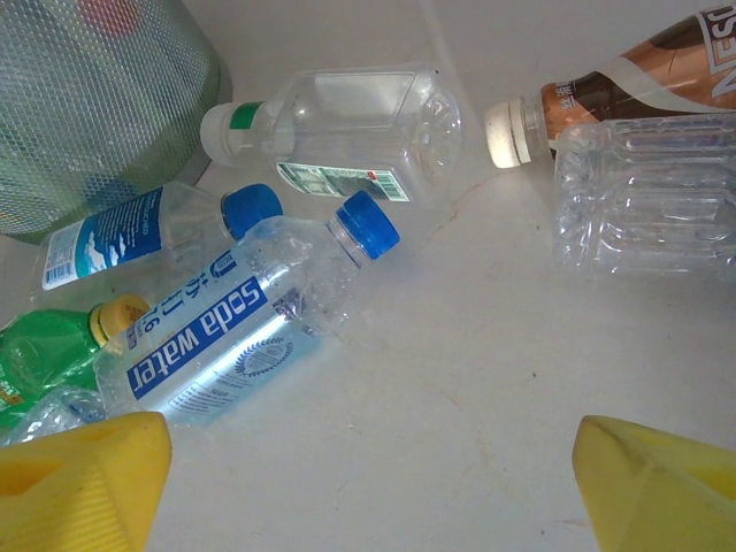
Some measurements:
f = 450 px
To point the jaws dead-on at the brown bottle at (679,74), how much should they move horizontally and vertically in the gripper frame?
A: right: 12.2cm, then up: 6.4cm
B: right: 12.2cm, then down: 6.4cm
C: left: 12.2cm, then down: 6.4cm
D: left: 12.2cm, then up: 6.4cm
A
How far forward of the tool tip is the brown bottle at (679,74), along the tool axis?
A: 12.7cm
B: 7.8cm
A
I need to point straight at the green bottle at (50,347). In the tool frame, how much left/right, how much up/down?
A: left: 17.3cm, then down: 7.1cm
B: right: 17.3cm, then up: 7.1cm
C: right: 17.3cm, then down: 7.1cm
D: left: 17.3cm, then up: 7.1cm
A
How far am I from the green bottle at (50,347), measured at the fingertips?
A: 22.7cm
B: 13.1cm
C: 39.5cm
A
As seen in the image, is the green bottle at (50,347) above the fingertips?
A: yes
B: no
A
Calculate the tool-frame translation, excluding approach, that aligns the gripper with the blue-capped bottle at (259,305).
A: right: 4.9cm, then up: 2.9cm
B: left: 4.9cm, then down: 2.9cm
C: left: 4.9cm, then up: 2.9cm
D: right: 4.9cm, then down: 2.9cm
B
